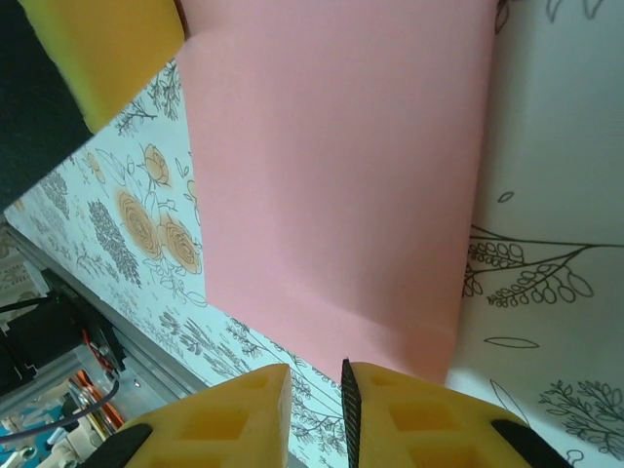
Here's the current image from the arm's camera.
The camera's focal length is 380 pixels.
Seen from the camera, the spot at (167, 205) lies at a depth of 16 cm.
The spot at (151, 353) sits deeper in the scene than the spot at (223, 401), by 24 cm.
The distance from the spot at (133, 170) to the spot at (151, 353) is 20 cm.
The estimated depth of the spot at (406, 350) from the camera is 10 cm.
Between the spot at (133, 170) and the spot at (560, 411), the one that comes first in depth is the spot at (560, 411).
The depth of the spot at (36, 114) is 8 cm.
distance from the spot at (560, 411) to the spot at (406, 350) is roughly 4 cm
